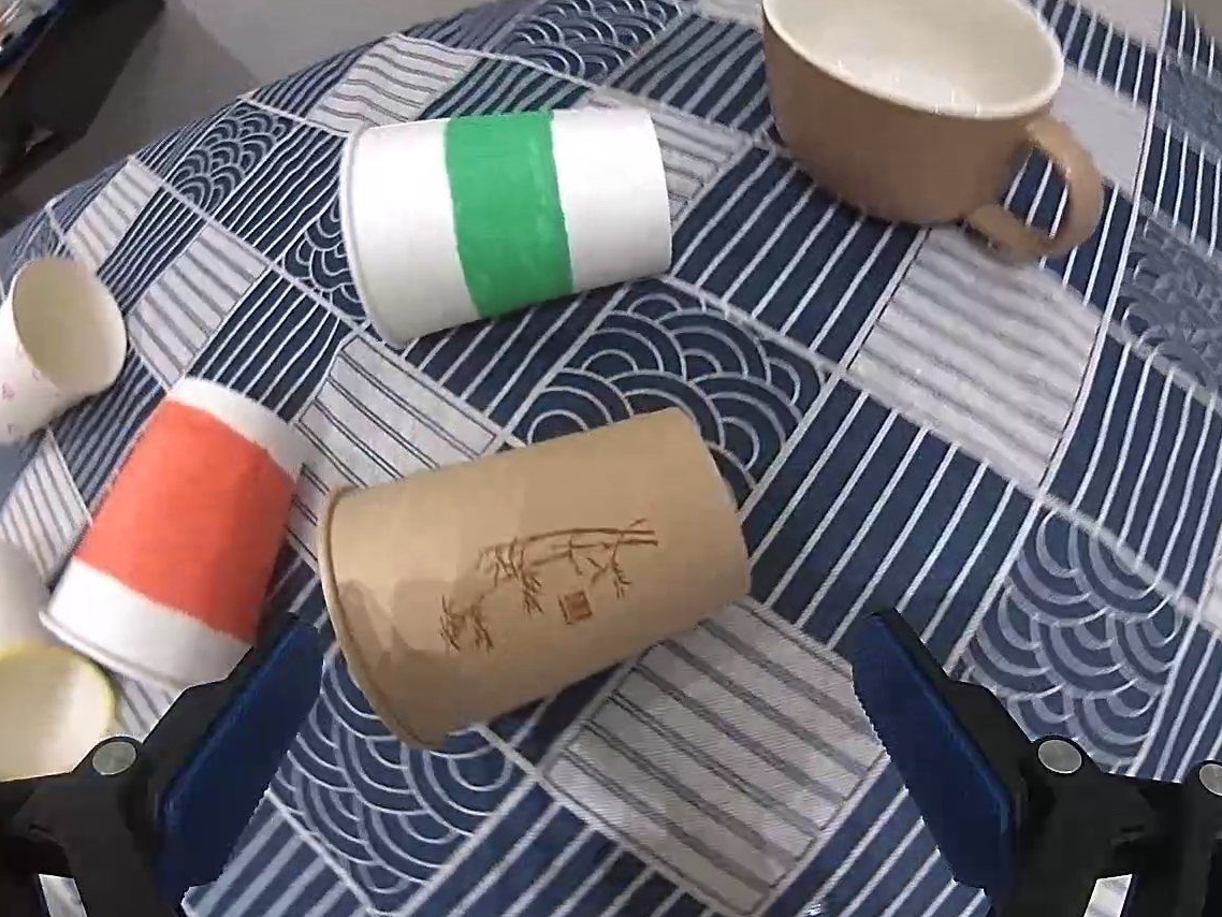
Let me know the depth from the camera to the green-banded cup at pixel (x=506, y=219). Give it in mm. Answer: 176mm
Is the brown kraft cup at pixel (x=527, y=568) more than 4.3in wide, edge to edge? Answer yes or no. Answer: no
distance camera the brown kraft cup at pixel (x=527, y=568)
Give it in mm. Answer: 133mm
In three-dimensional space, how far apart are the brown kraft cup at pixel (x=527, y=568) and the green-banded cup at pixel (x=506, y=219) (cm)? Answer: 9.7cm
